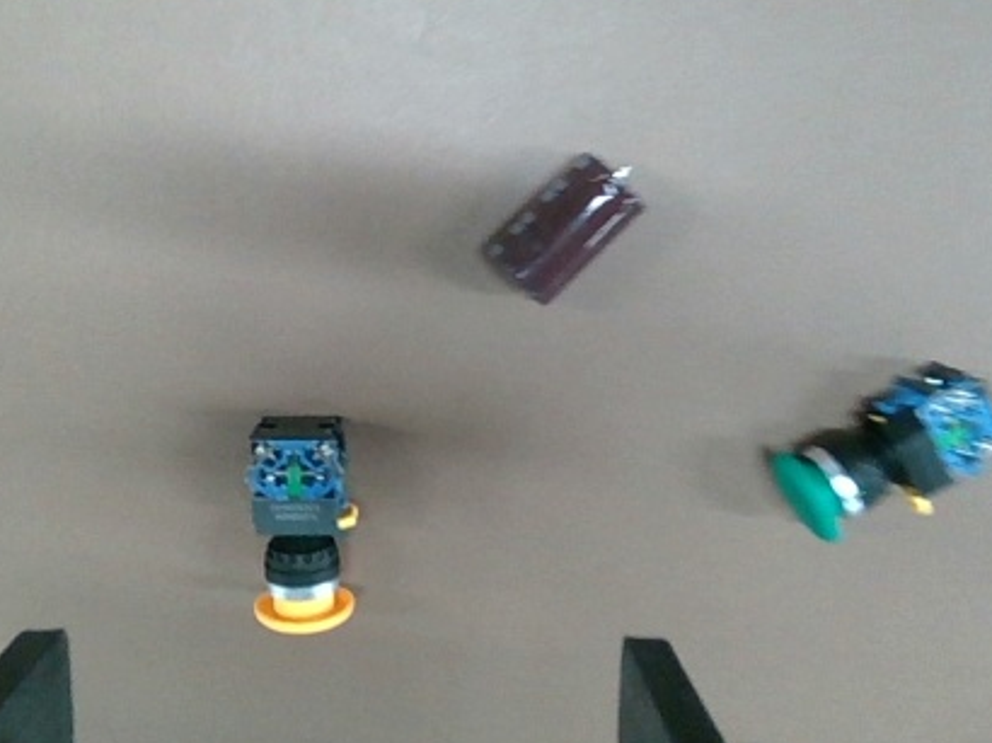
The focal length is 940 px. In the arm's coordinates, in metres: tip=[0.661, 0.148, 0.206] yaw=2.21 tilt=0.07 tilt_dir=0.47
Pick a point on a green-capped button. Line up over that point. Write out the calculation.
Green-capped button: at (879, 456)
Spot straight below the gripper: (388, 371)
Error right in the picture ≈ 0.185 m
Error up in the picture ≈ -0.031 m
Picture right, in the arm's axes = (cos(yaw), sin(yaw)) = (cos(2.21), sin(2.21)) = (-0.597, 0.803)
Picture up, in the arm's axes = (-sin(yaw), cos(yaw)) = (-0.803, -0.597)
Move = error right × picture right + error up × picture up = 0.185 × (-0.597, 0.803) + (-0.031) × (-0.803, -0.597) = (-0.086, 0.167) m
Target = tip + move = (0.661, 0.148) + (-0.086, 0.167) = (0.575, 0.315) m
Distance to move = √((-0.086)² + 0.167²) = 0.188 m
Lined up to begin with (within 0.02 m)? 0.188 ≥ 0.02, so no
